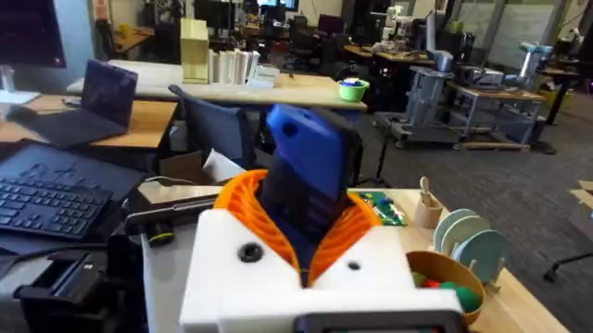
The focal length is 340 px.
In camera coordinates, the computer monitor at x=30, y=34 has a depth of one hundred thirty-eight centimetres.
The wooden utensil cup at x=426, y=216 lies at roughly eighty-four centimetres from the camera.
